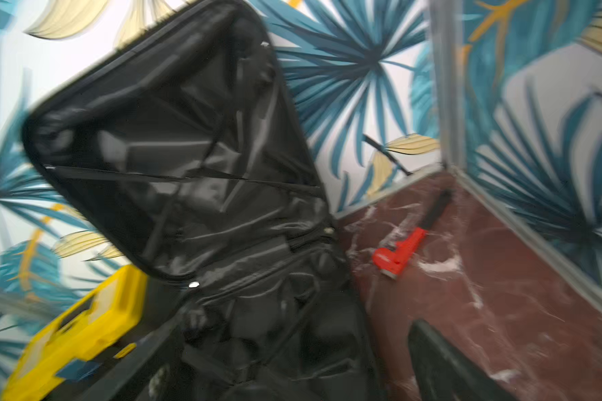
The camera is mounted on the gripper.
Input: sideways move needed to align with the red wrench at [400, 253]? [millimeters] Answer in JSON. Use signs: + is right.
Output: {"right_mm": 204}
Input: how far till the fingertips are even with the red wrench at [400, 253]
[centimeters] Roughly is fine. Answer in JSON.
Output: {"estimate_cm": 29}
